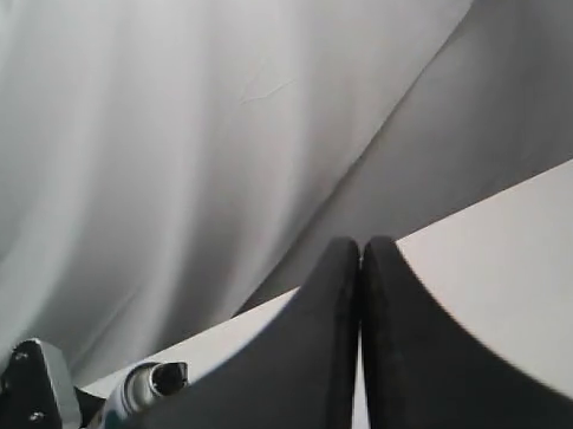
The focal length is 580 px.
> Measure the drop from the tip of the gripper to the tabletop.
Approximately 283 millimeters.
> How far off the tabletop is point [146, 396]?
Approximately 157 millimeters.
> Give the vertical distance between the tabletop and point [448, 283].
Approximately 0 millimeters.
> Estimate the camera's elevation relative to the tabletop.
Approximately 344 millimeters.
